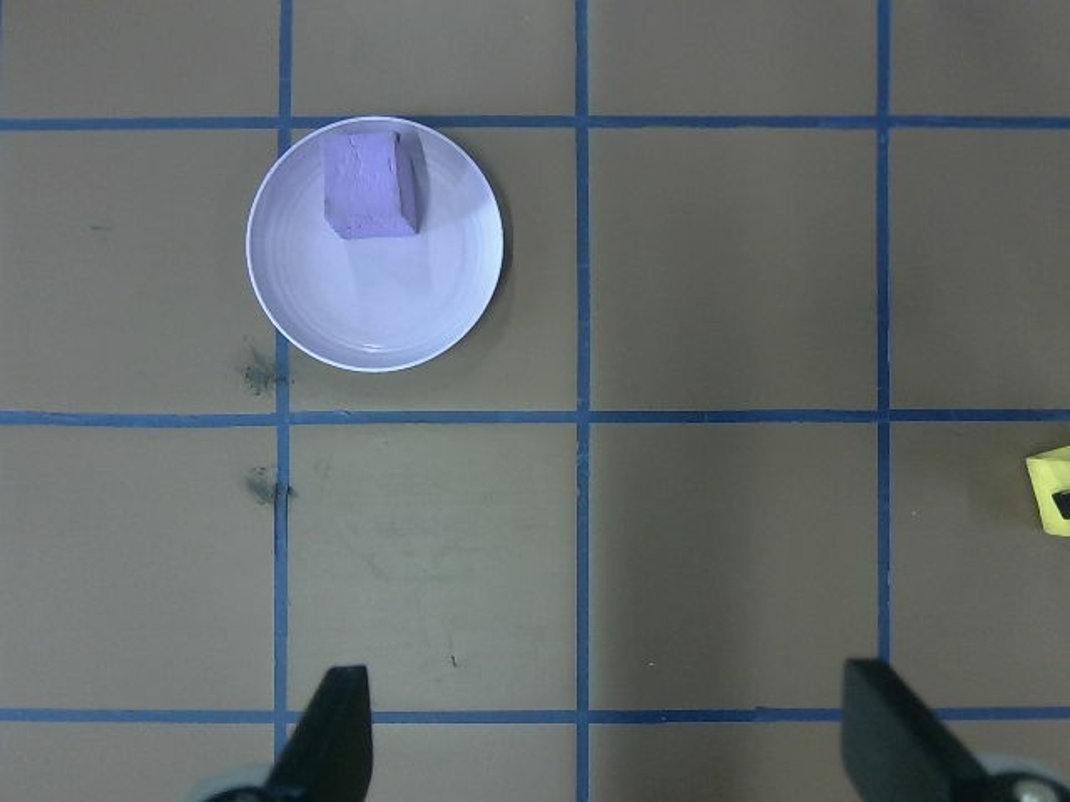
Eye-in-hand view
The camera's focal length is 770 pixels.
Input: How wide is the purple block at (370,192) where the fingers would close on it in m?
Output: 0.067
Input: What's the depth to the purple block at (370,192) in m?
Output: 0.558
